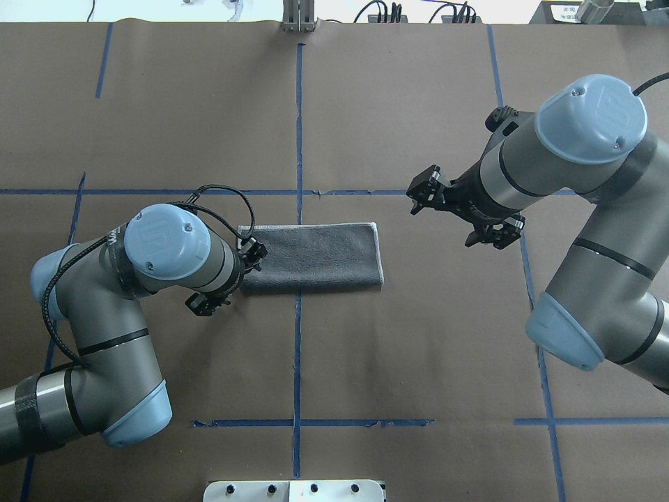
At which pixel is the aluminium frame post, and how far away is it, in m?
(298, 15), 0.992 m
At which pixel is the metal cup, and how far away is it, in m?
(590, 12), 1.069 m
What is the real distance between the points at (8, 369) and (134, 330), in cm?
40.3
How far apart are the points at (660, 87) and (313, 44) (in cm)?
71.0
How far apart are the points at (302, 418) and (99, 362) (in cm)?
35.7
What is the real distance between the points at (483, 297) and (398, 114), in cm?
39.2
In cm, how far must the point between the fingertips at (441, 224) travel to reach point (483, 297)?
19.8
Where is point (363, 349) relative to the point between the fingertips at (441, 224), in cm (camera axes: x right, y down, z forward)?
-10.4, 20.0, 8.6
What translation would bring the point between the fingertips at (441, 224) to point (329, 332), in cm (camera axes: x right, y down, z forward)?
-16.0, 17.5, 9.6
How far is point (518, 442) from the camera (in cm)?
74.9
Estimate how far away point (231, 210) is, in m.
0.881
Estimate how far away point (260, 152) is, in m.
0.930
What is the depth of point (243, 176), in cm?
90.7
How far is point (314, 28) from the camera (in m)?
1.023
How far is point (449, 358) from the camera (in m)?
0.794
